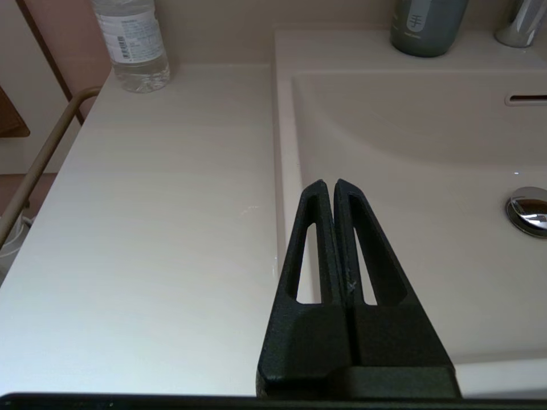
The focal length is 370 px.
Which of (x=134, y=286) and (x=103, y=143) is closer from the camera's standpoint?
(x=134, y=286)

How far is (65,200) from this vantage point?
0.37 meters

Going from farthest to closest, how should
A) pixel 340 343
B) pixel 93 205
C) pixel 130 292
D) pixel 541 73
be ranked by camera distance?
pixel 541 73 > pixel 93 205 > pixel 130 292 > pixel 340 343

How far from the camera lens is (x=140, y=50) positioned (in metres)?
0.44

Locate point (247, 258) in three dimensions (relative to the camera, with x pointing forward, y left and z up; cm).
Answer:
(32.3, 2.2, -4.7)

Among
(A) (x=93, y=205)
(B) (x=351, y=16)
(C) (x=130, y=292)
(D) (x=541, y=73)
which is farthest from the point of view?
(B) (x=351, y=16)

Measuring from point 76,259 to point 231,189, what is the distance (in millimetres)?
150

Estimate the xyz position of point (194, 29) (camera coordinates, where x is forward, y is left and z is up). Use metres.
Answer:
(0.496, 0.104, 0.231)

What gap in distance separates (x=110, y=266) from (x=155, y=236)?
4.5cm

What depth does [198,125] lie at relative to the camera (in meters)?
0.44

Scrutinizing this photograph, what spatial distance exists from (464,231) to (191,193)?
1.009ft

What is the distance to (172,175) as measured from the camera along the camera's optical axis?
1.281 feet

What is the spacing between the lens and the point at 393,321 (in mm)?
74

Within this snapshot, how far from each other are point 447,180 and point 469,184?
3.0 cm

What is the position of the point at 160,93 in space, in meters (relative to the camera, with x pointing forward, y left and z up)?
(0.488, 0.145, 0.143)

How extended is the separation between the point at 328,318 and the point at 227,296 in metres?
0.23

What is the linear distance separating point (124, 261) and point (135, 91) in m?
0.26

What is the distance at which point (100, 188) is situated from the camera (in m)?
0.38

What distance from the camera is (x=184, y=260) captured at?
32.3 centimetres

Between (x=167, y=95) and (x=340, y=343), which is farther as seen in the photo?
(x=167, y=95)

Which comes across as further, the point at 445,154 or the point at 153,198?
the point at 445,154

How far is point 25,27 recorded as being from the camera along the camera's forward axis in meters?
0.49

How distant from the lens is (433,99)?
43.2cm
